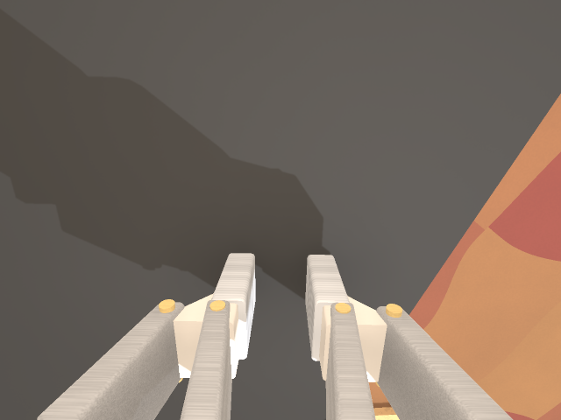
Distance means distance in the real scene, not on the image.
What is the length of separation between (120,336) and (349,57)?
0.511 feet

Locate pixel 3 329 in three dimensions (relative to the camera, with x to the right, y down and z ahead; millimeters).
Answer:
(-132, 57, 139)

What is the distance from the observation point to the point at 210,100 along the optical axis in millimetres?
106

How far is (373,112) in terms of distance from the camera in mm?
106

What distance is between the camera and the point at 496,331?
135 mm

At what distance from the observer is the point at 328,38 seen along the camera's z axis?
0.099 meters

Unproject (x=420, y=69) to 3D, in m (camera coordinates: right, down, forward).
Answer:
(0.049, -0.049, 0.102)

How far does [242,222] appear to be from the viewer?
12.0 centimetres

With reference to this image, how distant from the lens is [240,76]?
0.104 meters

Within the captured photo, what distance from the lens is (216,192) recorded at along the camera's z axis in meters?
0.117

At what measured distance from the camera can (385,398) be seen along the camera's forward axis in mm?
149

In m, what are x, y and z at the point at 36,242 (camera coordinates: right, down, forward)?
(-0.104, 0.014, 0.125)

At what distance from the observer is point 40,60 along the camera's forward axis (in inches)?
4.06
